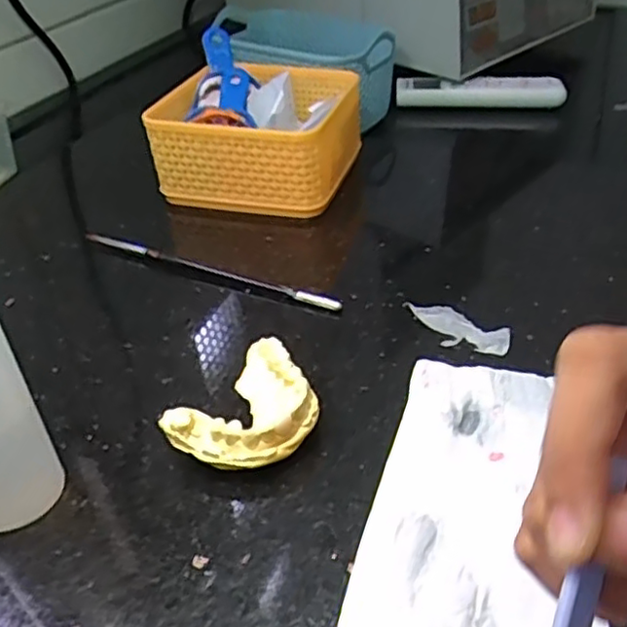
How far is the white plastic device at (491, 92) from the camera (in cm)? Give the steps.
Opposite edges: (395, 92), (567, 92)
True size ~ 18.1 cm
Size in pixels = 567 - 395 = 172 px
Focal length ~ 670 px
Depth = focal length * true size / size in pixels = 670 * 18.1 / 172 = 70.5 cm
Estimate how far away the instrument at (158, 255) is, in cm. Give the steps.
Opposite edges: (86, 234), (343, 307)
True size ~ 16.9 cm
Size in pixels = sqrt((343 - 86)**2 + (307 - 234)**2) = 267 px
Depth = focal length * true size / size in pixels = 670 * 16.9 / 267 = 42.4 cm
